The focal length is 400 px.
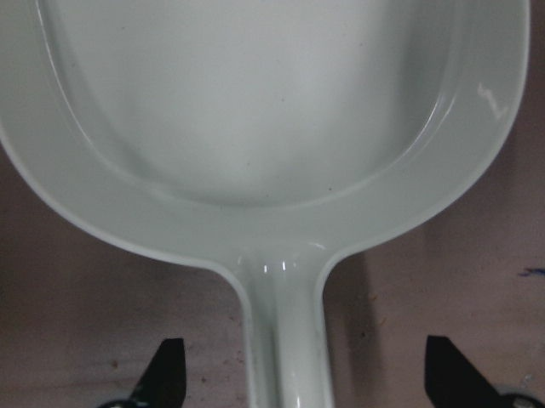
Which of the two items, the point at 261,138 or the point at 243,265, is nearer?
the point at 243,265

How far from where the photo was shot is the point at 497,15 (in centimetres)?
16.9

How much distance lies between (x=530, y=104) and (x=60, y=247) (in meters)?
0.259

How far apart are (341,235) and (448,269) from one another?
92 millimetres

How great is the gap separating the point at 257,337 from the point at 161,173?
0.334 feet

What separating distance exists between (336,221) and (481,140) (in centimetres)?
6.6

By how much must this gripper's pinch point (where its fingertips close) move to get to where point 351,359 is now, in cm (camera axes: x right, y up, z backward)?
(3.0, -2.7, -5.6)

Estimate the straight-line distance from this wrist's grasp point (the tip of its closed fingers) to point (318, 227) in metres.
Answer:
0.050

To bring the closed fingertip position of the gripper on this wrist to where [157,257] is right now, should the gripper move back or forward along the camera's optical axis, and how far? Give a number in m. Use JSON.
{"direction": "back", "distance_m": 0.018}

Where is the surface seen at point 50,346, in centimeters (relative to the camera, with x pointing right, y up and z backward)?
(-12.0, -7.6, -21.1)

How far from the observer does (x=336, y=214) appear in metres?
0.183

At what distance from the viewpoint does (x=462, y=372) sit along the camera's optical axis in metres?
0.117

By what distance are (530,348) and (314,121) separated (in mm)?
174

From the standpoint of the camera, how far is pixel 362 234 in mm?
150

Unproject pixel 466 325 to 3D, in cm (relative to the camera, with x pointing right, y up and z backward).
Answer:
(10.5, -6.7, -21.7)

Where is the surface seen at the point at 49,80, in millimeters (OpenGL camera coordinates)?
(-108, 60, -191)

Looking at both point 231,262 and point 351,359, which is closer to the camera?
point 231,262

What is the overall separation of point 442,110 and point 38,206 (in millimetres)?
210

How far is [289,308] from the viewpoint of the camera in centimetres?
14.5

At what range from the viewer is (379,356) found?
0.217 meters

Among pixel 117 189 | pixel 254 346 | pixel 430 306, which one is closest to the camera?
pixel 254 346

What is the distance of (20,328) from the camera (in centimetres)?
21.0

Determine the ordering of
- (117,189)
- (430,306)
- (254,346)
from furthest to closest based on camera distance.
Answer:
(430,306) → (117,189) → (254,346)

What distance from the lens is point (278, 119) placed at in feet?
0.668

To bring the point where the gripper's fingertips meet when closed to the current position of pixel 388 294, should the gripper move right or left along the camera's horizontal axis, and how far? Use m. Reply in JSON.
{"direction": "right", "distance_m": 0.050}

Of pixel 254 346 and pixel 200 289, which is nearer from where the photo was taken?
pixel 254 346

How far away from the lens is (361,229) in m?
0.154
